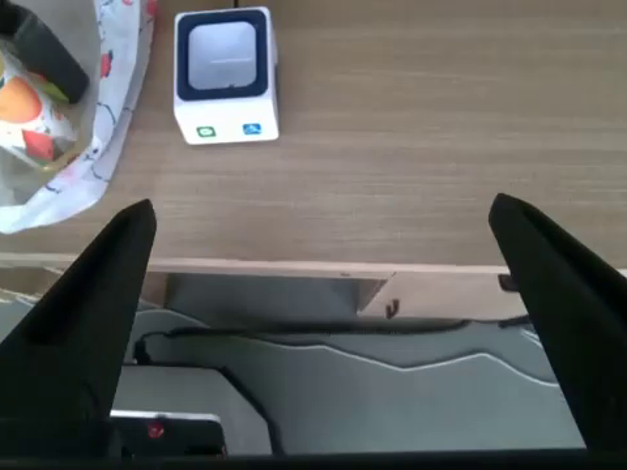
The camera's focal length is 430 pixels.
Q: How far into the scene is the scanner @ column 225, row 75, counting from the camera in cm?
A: 38.4
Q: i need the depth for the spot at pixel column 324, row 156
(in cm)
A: 42.2
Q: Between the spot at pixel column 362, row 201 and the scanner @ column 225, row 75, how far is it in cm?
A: 17.1
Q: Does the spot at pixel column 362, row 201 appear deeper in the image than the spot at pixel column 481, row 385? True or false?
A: False
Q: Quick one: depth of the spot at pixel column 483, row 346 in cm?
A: 109.4
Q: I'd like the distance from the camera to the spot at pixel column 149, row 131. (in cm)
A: 43.3
